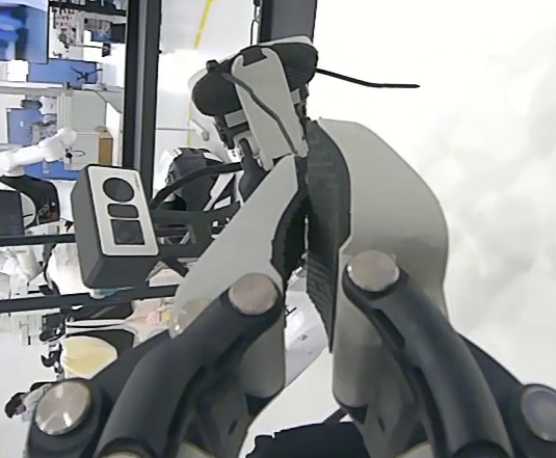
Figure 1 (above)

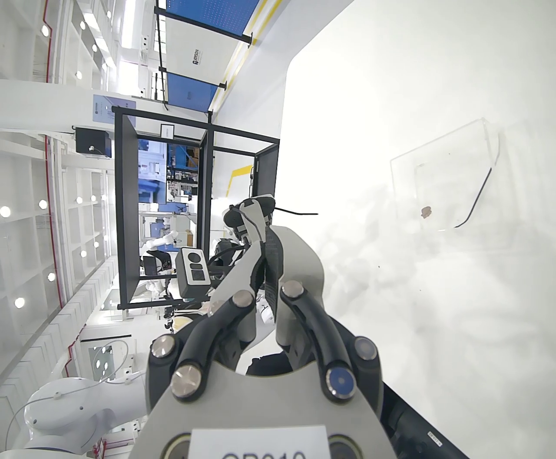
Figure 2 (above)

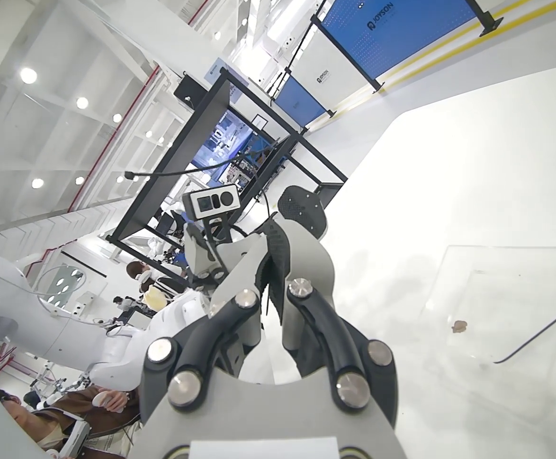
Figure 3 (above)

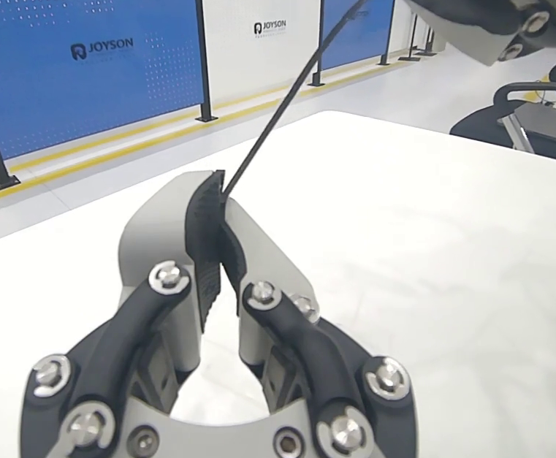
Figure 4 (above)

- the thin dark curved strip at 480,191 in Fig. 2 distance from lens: 19.7 centimeters
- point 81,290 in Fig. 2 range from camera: 392.4 centimeters
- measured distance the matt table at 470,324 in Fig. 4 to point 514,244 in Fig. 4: 13.8 centimeters
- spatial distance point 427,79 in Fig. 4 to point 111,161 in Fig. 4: 303.1 centimeters
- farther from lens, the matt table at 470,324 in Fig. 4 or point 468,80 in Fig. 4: Point 468,80 in Fig. 4
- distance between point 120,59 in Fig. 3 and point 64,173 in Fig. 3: 197.4 centimeters
